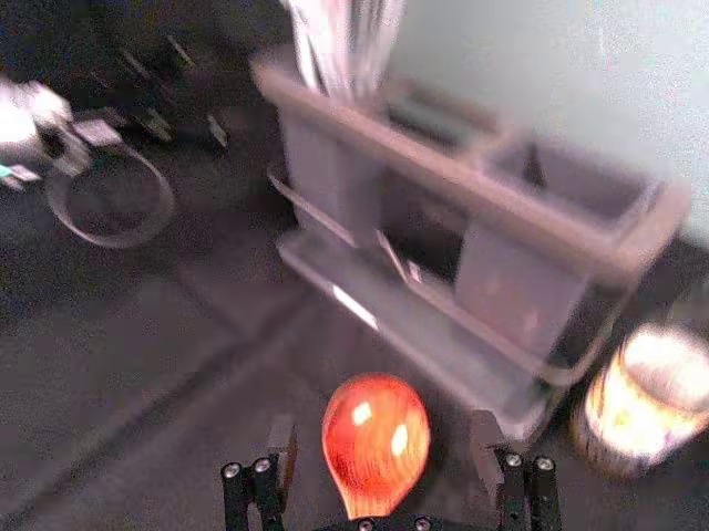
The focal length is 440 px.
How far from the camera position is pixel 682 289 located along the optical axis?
0.352 meters

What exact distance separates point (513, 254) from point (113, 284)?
313 millimetres

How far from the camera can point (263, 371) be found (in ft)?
0.997

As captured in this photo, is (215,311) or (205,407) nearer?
(205,407)

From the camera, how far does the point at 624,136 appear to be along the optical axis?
26.27 inches

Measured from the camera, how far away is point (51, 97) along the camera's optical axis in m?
0.316

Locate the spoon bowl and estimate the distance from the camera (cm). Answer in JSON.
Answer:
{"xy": [378, 443], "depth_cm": 24.8}

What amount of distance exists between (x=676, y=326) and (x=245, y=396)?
0.243 meters

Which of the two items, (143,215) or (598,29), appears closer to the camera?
(143,215)

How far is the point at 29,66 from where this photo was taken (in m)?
0.628

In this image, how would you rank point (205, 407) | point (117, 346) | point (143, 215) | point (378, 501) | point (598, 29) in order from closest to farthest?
point (378, 501), point (205, 407), point (117, 346), point (143, 215), point (598, 29)

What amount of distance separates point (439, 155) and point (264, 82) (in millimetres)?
131

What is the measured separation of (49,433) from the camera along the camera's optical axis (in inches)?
10.74

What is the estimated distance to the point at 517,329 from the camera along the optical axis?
21.9cm

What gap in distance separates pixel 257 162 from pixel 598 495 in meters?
0.416

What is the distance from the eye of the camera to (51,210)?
416 millimetres

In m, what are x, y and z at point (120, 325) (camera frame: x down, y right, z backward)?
(0.045, -0.177, -0.329)

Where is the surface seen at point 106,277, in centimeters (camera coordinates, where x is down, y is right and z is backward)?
(0.9, -20.6, -36.1)
